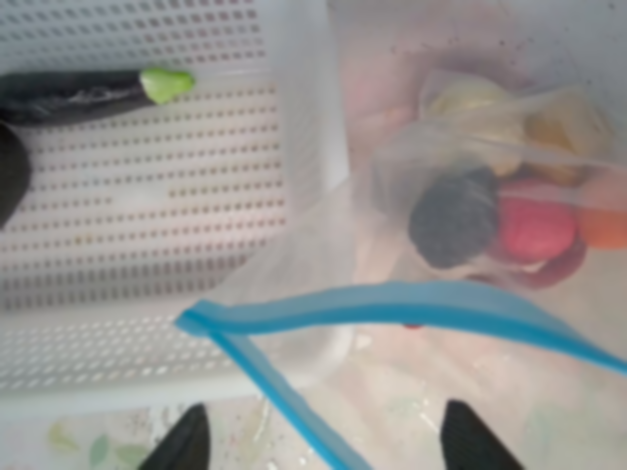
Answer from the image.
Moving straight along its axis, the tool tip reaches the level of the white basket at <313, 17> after 197 mm.
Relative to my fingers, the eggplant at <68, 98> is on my left.
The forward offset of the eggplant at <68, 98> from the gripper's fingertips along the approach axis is 243 mm.
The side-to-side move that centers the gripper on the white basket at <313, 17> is 4 mm left.
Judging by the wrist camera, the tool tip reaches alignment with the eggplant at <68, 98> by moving up.
